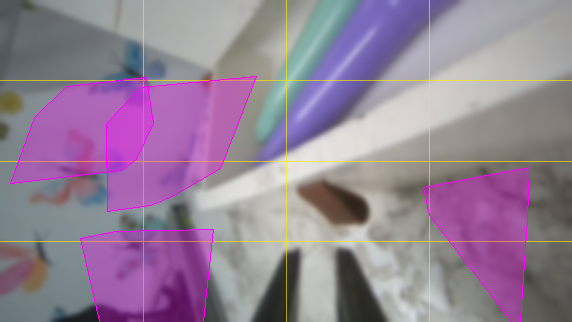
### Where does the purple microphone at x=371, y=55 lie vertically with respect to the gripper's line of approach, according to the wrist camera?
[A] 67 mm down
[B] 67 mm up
B

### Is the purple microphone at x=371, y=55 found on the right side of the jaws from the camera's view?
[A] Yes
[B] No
A

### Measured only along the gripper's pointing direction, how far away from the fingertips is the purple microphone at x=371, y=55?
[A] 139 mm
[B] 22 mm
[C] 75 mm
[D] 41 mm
C

